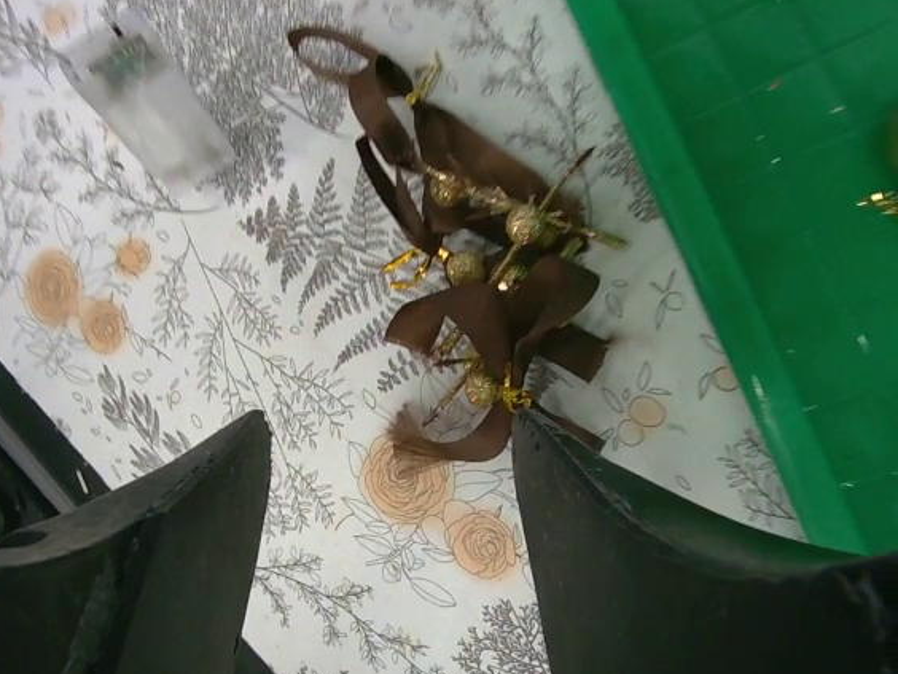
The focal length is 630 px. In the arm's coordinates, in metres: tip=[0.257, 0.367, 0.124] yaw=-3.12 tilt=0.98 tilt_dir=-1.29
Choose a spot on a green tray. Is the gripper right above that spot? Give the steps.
Green tray: at (747, 69)
Where the gripper would land: (487, 410)
Offset right in the picture ≈ 0.097 m
Offset up in the picture ≈ 0.120 m
Picture right, in the arm's axes = (cos(yaw), sin(yaw)) = (cos(-3.12), sin(-3.12)) = (-1.000, -0.022)
Picture up, in the arm's axes = (-sin(yaw), cos(yaw)) = (0.022, -1.000)
Move = offset right × picture right + offset up × picture up = 0.097 × (-1.000, -0.022) + 0.120 × (0.022, -1.000) = (-0.094, -0.122) m
Target = tip + move = (0.257, 0.367) + (-0.094, -0.122) = (0.163, 0.245) m
Length of the move = √((-0.094)² + (-0.122)²) = 0.154 m
Lined up (within 0.02 m)? 0.154 ≥ 0.02, so no
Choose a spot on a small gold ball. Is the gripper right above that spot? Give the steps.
Small gold ball: at (464, 268)
Where the gripper would land: (487, 410)
Offset right in the picture ≈ 0.001 m
Offset up in the picture ≈ 0.051 m
Picture right, in the arm's axes = (cos(yaw), sin(yaw)) = (cos(-3.12), sin(-3.12)) = (-1.000, -0.022)
Picture up, in the arm's axes = (-sin(yaw), cos(yaw)) = (0.022, -1.000)
Move = offset right × picture right + offset up × picture up = 0.001 × (-1.000, -0.022) + 0.051 × (0.022, -1.000) = (0.000, -0.051) m
Target = tip + move = (0.257, 0.367) + (0.000, -0.051) = (0.257, 0.316) m
Length of the move = √(0.000² + (-0.051)²) = 0.051 m
Lined up (within 0.02 m)? 0.051 ≥ 0.02, so no
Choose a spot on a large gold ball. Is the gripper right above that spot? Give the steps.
Large gold ball: at (527, 227)
Where the gripper would land: (487, 410)
Offset right in the picture ≈ 0.023 m
Offset up in the picture ≈ 0.064 m
Picture right, in the arm's axes = (cos(yaw), sin(yaw)) = (cos(-3.12), sin(-3.12)) = (-1.000, -0.022)
Picture up, in the arm's axes = (-sin(yaw), cos(yaw)) = (0.022, -1.000)
Move = offset right × picture right + offset up × picture up = 0.023 × (-1.000, -0.022) + 0.064 × (0.022, -1.000) = (-0.022, -0.065) m
Target = tip + move = (0.257, 0.367) + (-0.022, -0.065) = (0.235, 0.302) m
Length of the move = √((-0.022)² + (-0.065)²) = 0.069 m
Lined up (within 0.02 m)? 0.069 ≥ 0.02, so no
